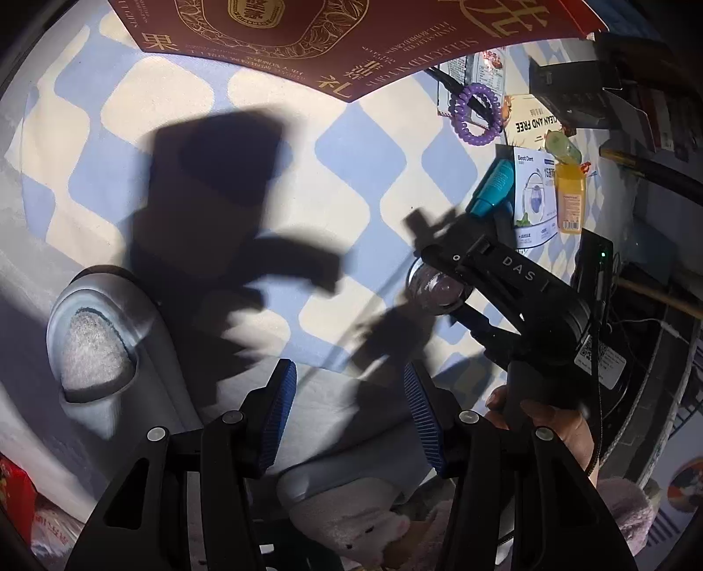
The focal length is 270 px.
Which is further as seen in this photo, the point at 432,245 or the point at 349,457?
the point at 349,457

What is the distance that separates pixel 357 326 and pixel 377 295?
25mm

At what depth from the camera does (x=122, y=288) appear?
4.16 inches

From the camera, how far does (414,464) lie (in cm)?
26.2

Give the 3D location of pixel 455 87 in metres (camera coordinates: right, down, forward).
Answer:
(0.073, -0.145, 0.136)

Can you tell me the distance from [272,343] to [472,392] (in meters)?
0.29

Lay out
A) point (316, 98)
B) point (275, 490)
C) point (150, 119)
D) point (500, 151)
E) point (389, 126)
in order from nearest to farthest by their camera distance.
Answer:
point (150, 119) < point (316, 98) < point (389, 126) < point (500, 151) < point (275, 490)

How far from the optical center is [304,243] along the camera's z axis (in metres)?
0.14

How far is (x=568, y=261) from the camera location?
12.90 inches

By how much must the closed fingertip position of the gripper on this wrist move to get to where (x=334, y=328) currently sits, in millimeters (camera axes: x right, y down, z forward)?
(-10, -14, 47)

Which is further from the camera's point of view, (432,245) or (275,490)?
(275,490)

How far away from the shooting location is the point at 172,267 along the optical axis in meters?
0.12

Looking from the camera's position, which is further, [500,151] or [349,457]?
[349,457]

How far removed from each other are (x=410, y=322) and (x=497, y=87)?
0.21 m

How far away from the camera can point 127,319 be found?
0.370ft

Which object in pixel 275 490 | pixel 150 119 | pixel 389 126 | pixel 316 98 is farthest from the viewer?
pixel 275 490

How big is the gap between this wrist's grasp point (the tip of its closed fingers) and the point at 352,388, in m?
0.09

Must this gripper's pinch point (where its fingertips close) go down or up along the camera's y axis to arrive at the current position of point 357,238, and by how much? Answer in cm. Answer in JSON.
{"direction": "up", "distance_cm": 6.9}

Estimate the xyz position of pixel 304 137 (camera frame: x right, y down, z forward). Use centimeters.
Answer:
(-2.3, -8.1, 11.9)

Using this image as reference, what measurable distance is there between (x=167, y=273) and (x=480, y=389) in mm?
383

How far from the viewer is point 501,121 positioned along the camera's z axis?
0.526ft

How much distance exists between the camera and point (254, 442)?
6.7 centimetres

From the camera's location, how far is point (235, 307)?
141mm

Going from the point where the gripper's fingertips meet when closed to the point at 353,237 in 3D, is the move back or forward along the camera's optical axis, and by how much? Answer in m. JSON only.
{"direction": "forward", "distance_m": 0.025}

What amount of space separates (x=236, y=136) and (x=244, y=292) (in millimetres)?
82

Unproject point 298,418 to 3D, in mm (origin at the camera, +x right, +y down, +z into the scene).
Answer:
(-42, 99, 201)

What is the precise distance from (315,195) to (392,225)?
0.05 metres
